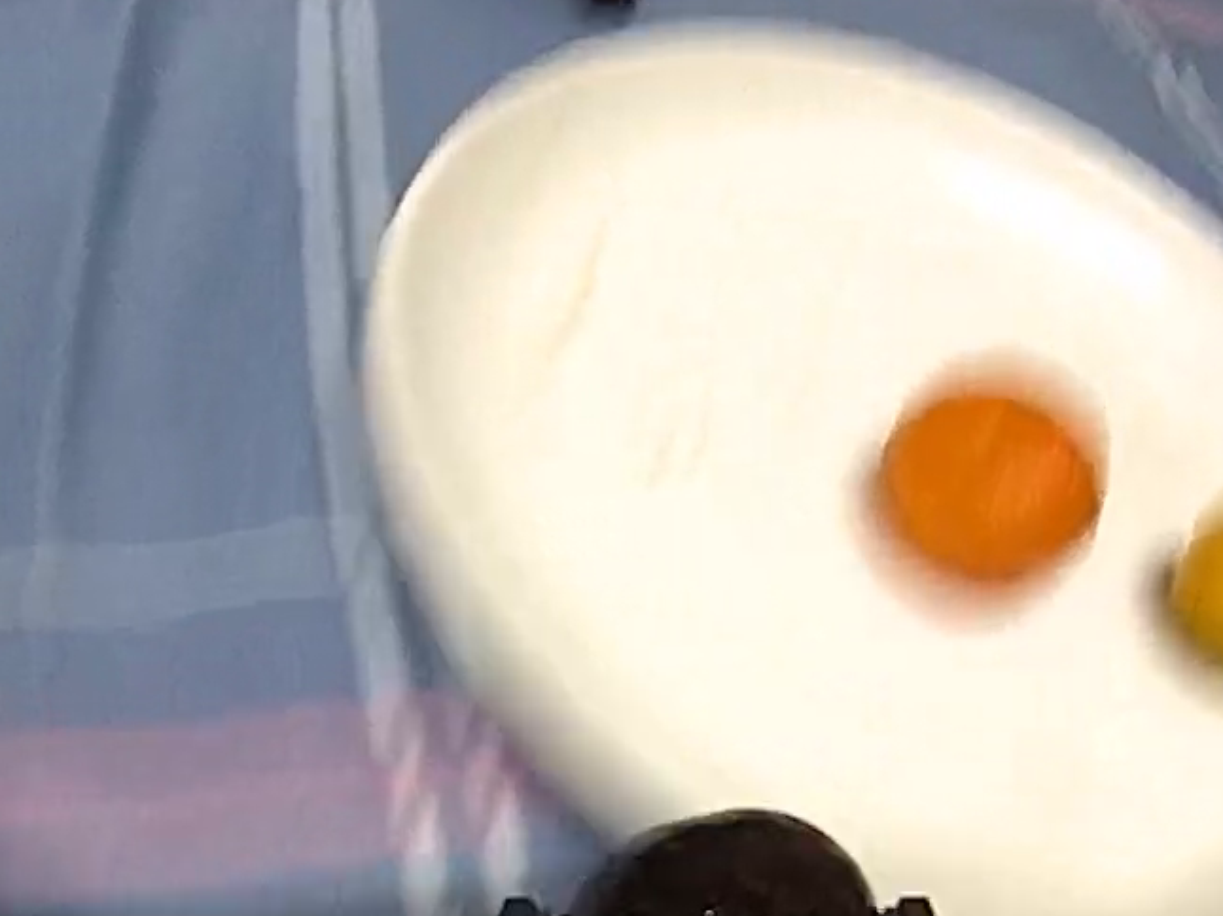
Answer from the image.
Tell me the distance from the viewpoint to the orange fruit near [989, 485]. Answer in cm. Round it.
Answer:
21 centimetres
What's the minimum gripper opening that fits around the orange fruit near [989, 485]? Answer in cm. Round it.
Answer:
4 centimetres
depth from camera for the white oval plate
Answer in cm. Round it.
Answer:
26 centimetres
